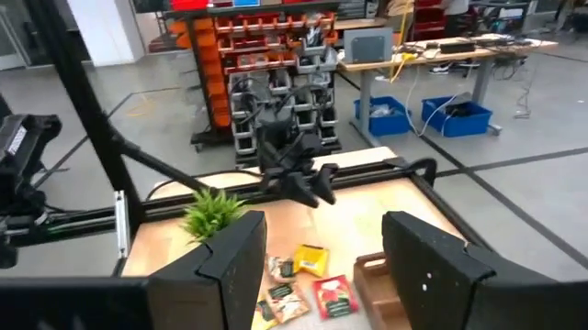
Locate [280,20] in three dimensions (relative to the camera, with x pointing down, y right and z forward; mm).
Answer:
(-1044, -104, 2122)

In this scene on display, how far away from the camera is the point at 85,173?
265.1cm

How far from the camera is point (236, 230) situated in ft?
0.273

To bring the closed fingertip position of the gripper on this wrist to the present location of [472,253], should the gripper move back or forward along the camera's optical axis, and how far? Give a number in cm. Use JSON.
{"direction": "back", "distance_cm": 3.9}

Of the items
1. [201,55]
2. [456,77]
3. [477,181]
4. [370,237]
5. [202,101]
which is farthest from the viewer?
[456,77]

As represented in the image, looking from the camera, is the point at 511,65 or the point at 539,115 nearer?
the point at 539,115

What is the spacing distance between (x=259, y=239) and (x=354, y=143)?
2749 millimetres

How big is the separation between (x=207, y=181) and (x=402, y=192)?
54.6cm

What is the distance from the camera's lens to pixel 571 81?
3.797 metres

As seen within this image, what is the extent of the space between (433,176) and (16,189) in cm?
103.4

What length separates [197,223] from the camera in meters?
0.557

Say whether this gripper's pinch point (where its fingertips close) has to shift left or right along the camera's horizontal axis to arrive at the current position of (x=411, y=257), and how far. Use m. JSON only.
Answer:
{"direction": "right", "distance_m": 0.022}

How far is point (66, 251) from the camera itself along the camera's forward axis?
0.738 meters

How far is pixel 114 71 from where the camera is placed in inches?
201.27

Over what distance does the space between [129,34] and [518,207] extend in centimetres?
558.1

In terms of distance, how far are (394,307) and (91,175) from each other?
9.561ft

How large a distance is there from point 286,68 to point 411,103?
1906mm

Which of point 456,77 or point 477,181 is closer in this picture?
point 477,181

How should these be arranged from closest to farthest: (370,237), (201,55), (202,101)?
(370,237) < (201,55) < (202,101)

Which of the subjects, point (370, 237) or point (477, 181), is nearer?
point (370, 237)

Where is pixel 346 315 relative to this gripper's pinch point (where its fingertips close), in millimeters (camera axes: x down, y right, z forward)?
(234, 77, 397)

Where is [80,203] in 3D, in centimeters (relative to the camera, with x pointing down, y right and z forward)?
(27.6, -165.9, 229.2)

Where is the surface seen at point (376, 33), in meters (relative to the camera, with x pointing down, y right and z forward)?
(-0.997, 0.601, 2.219)

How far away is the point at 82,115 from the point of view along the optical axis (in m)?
0.588

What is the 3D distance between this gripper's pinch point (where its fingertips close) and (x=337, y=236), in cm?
58.1

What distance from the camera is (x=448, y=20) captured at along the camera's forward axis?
446.6cm

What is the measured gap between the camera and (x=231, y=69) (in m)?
2.274
